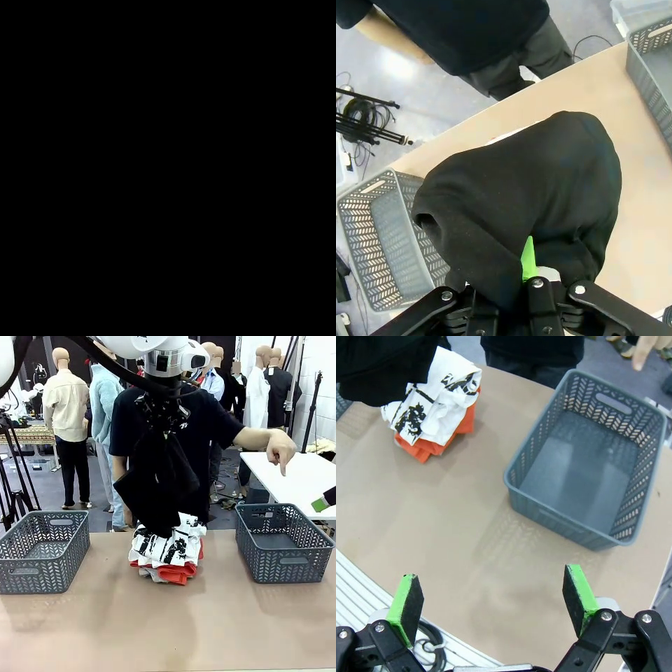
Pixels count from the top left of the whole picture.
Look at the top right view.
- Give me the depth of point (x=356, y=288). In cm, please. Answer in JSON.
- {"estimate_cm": 178.8}
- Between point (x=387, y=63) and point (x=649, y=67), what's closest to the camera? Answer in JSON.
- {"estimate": "point (x=649, y=67)"}
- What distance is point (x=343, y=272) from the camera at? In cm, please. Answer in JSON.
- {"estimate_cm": 178.2}
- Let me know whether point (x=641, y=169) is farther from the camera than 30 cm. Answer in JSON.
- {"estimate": true}
